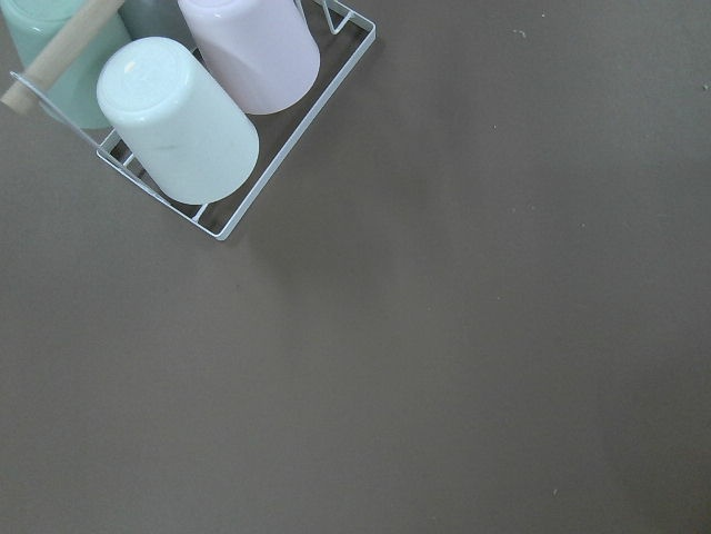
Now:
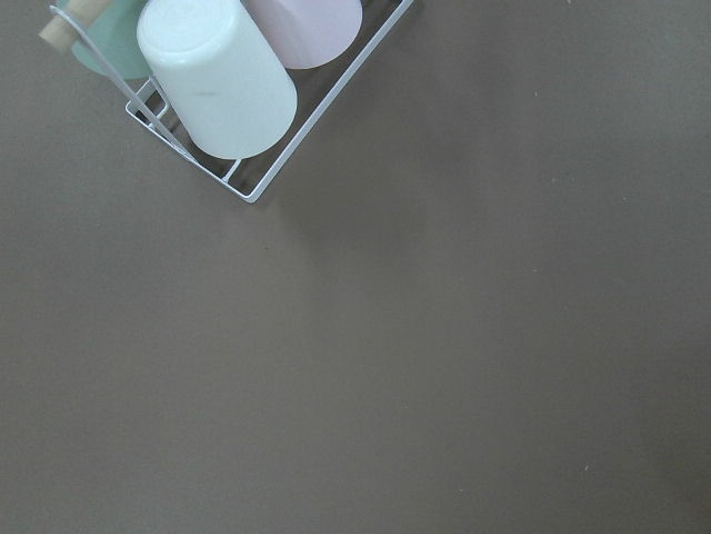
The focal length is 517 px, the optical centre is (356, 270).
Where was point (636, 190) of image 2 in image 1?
[593, 217]
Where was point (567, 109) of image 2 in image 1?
[525, 140]
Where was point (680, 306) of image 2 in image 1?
[640, 328]
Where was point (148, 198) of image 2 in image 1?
[120, 239]
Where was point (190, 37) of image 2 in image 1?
[147, 96]
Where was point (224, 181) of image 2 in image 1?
[195, 221]
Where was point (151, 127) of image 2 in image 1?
[121, 170]
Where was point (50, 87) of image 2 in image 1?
[23, 132]
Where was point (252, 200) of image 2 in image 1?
[223, 238]
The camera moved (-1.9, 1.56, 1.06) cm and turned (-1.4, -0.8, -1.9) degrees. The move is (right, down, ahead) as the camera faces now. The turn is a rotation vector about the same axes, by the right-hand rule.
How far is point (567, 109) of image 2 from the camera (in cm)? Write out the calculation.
Match in image 1: (525, 140)
Lens distortion: small
Corrected for the turn = (525, 140) rotated by (1.4, 0.8, 1.9) degrees = (539, 132)
Parallax in x = 539 − 567 = -28 px
Pixels from centre = 539 − 356 = 183 px
Depth = (focal length × move right − pixels from centre × move ahead) ÷ parallax = (517 × (-1.9) − 183 × 1.06) ÷ (-28) = (-982.3 − 193.98) ÷ (-28) = -1176.28 ÷ (-28) = 42.0 cm
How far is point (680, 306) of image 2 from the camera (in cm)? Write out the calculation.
Match in image 1: (640, 328)
Lens distortion: small
Corrected for the turn = (640, 328) rotated by (1.4, 0.8, 1.9) degrees = (647, 325)
Parallax in x = 647 − 680 = -33 px
Pixels from centre = 647 − 356 = 291 px
Depth = (focal length × move right − pixels from centre × move ahead) ÷ parallax = (517 × (-1.9) − 291 × 1.06) ÷ (-33) = (-982.3 − 308.46) ÷ (-33) = -1290.76 ÷ (-33) = 39.1 cm
